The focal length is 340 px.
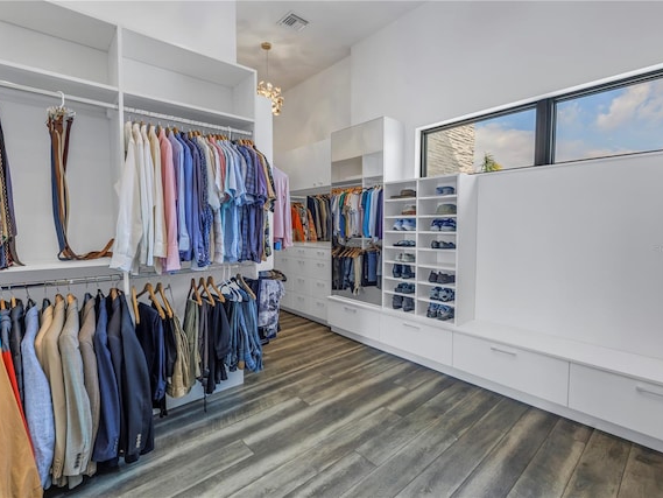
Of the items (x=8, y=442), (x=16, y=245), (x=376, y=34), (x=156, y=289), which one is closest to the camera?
(x=8, y=442)

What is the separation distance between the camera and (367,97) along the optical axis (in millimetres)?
4122

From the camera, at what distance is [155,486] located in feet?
5.42

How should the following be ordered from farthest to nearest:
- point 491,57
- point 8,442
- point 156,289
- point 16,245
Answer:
1. point 491,57
2. point 156,289
3. point 16,245
4. point 8,442

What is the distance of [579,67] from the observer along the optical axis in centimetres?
254

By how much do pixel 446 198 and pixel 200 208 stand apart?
2.20 metres

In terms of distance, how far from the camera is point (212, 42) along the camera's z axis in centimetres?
248

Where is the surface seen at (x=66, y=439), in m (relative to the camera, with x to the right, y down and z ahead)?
(-1.18, 0.84, 1.46)

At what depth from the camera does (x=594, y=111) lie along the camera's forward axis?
8.42 feet

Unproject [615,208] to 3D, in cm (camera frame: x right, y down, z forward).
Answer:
(197, -28, 239)

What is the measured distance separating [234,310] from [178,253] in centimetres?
55

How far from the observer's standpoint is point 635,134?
2396 millimetres

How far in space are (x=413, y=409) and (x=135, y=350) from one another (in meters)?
1.85

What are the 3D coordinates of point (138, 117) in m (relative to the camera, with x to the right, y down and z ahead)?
(-1.29, -0.87, 2.20)

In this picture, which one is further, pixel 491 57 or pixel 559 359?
pixel 491 57

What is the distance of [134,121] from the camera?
2082mm

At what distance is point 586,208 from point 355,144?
7.25 ft

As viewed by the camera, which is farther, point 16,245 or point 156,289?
point 156,289

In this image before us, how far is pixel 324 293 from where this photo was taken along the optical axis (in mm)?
4253

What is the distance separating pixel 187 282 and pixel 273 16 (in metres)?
3.09

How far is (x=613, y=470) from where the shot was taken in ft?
6.06

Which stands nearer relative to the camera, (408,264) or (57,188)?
(57,188)

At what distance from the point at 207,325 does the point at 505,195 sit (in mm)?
2604
